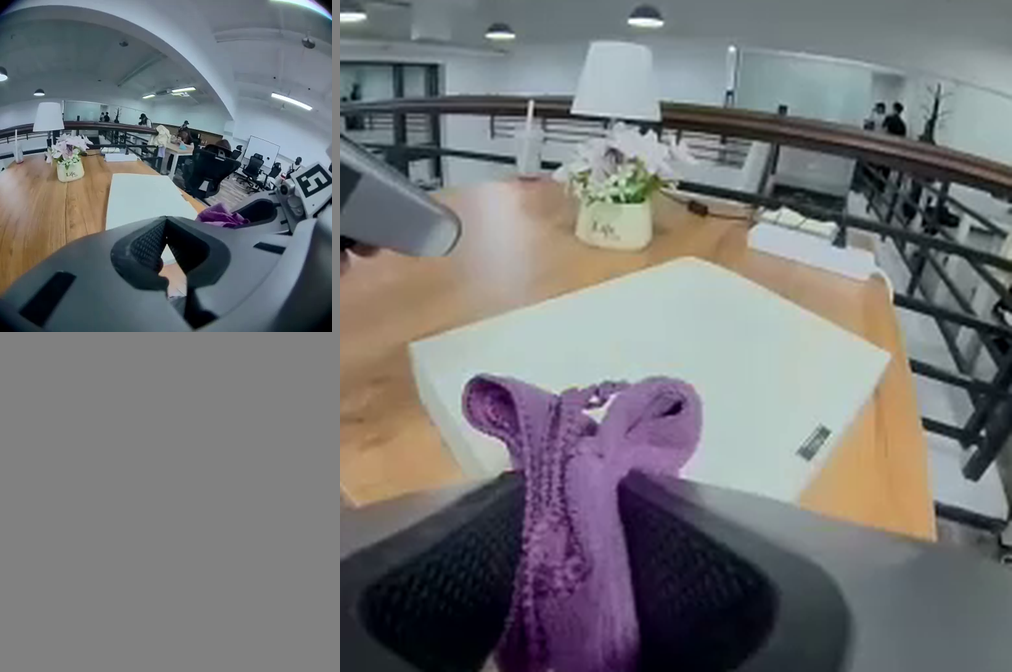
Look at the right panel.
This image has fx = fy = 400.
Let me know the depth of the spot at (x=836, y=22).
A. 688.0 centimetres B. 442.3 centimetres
B
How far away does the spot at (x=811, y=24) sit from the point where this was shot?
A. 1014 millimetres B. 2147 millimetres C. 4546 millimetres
C
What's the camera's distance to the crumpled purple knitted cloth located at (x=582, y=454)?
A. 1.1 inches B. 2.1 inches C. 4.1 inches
C
